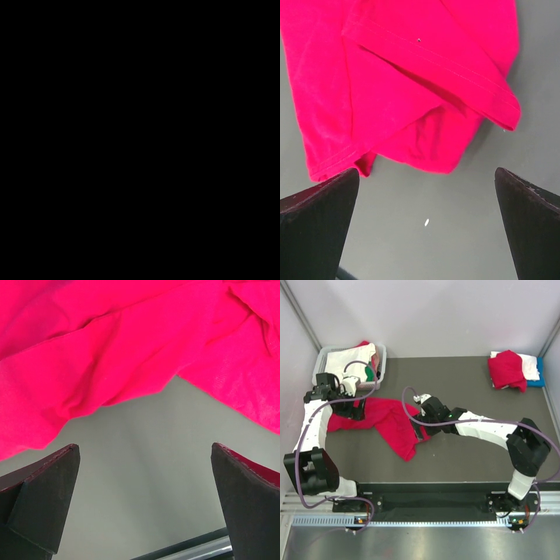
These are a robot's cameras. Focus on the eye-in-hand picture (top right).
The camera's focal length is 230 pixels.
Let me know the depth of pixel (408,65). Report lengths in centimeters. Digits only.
18.6
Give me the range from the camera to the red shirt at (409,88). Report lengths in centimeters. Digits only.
18.4
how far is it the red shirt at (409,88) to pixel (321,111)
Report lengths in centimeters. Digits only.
9.7
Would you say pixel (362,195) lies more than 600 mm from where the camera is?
no
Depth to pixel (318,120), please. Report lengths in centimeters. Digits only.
22.8
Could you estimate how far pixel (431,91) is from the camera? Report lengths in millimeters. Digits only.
182
